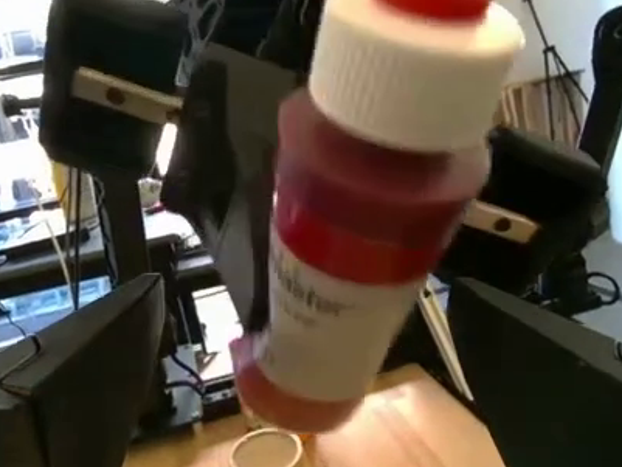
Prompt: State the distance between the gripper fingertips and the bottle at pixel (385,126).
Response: About 5.2 cm.

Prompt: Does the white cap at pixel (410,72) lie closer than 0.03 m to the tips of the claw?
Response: No.

